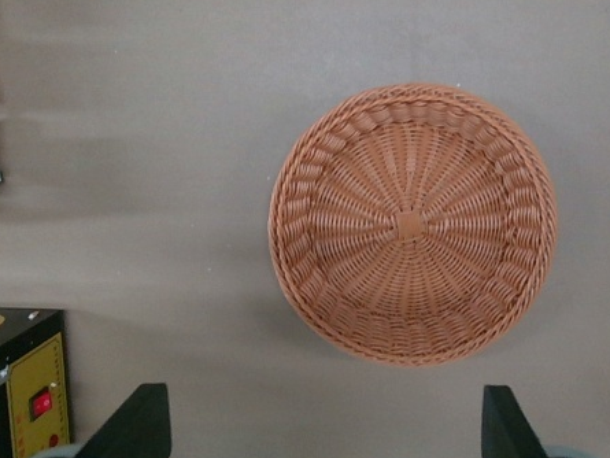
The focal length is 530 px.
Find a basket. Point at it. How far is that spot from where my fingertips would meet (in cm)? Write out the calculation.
Where the fingertips would meet: pixel (330, 392), depth: about 16.3 cm
Basket: pixel (413, 214), depth: about 57.6 cm
Forward = object depth - fingertip depth = 57.6 - 16.3 = 41.3 cm
Right of the fingertips: about 5.9 cm
Down from the fingertips: about -6.1 cm
Distance = sqrt(forward^2 + right^2 + down^2) = sqrt(41.3^2 + 5.9^2 + (-6.1)^2) = 42.2 cm
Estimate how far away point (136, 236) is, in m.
0.596
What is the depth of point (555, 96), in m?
0.571
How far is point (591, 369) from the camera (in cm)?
62.4
